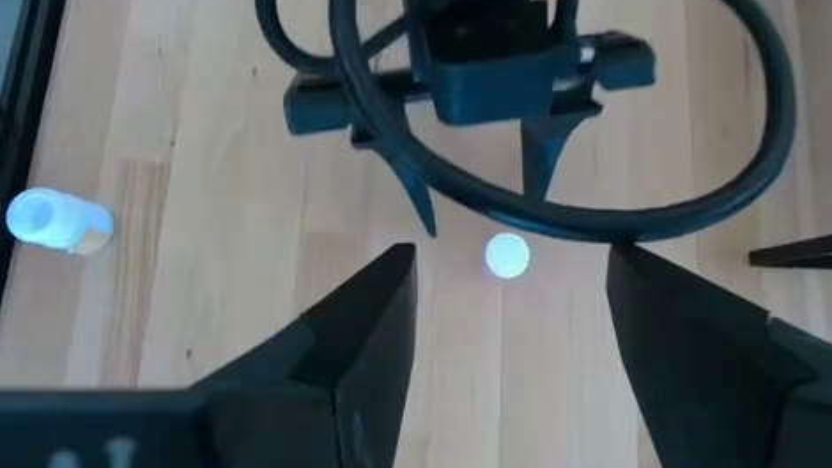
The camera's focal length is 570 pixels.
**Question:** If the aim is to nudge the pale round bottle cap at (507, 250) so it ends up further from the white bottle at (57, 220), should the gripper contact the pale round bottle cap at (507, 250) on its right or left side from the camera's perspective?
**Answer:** left

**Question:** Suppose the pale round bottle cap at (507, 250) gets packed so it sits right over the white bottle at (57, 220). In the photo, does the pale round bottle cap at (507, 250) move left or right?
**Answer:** left

